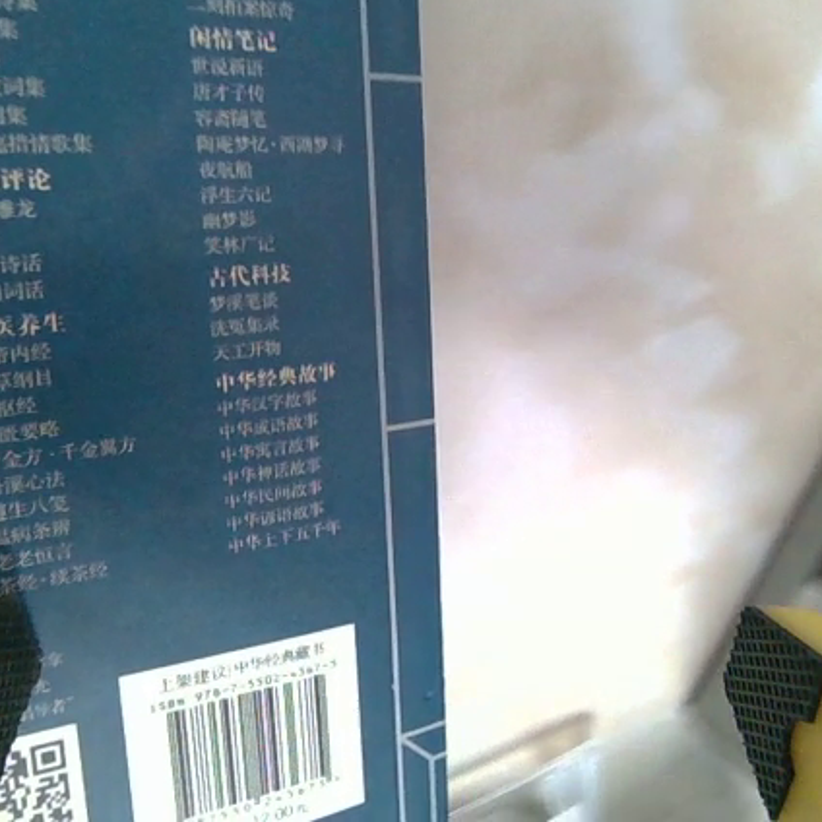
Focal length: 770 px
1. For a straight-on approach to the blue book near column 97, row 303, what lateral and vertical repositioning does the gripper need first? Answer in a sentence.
For a straight-on approach to the blue book near column 97, row 303, shift the end effector 3.5 cm to the left and 3.7 cm up.
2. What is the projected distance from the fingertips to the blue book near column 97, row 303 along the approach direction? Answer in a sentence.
The fingertips would draw level with the blue book near column 97, row 303 after a forward move of 1.9 cm.
